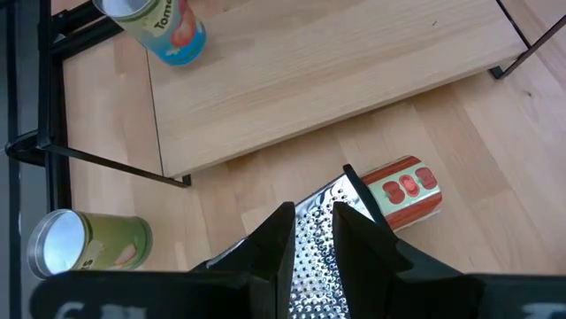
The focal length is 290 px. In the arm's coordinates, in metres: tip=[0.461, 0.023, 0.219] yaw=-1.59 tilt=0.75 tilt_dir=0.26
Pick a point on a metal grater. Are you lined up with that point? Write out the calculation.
Metal grater: pixel (323, 239)
Where the gripper would land if it went straight down: (347, 250)
Offset right in the image ≈ -0.016 m
Offset up in the image ≈ 0.005 m
Image right, in the arm's axes = (cos(yaw), sin(yaw)) = (cos(-1.59), sin(-1.59)) = (-0.019, -1.000)
Image up, in the arm's axes = (-sin(yaw), cos(yaw)) = (1.000, -0.019)
Move = offset right * image right + offset up * image up = -0.016 * (-0.019, -1.000) + 0.005 * (1.000, -0.019) = (0.005, 0.016) m
Goal = tip + move = (0.461, 0.023) + (0.005, 0.016) = (0.466, 0.039) m
Length of the move = sqrt(0.005^2 + 0.016^2) = 0.017 m
Lined up (within 0.02 m)? 0.017 < 0.02, so yes
